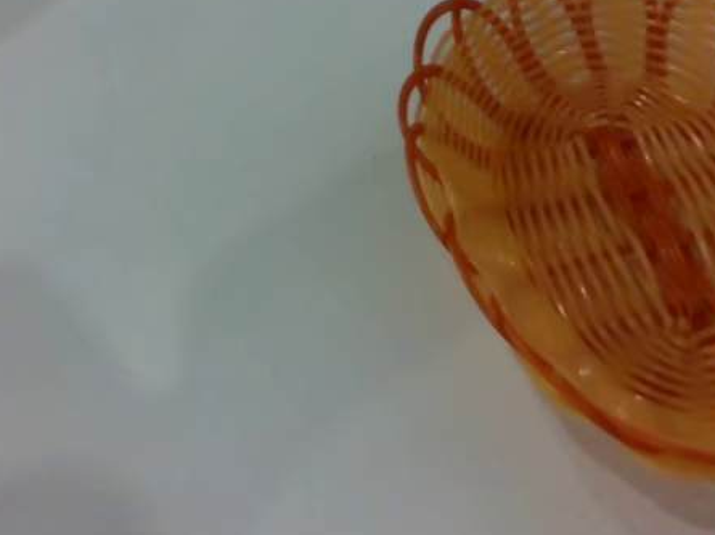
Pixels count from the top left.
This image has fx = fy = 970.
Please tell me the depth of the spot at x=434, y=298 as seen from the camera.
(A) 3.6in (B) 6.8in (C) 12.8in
(C)

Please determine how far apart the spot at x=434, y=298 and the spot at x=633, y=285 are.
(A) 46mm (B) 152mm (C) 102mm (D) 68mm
(D)

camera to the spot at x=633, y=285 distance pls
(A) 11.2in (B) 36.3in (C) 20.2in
(A)

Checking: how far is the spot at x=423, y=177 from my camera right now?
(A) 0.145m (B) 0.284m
(B)

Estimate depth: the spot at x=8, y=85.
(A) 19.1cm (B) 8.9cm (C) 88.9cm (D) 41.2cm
(D)

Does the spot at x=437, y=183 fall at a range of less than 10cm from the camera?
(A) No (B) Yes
(A)

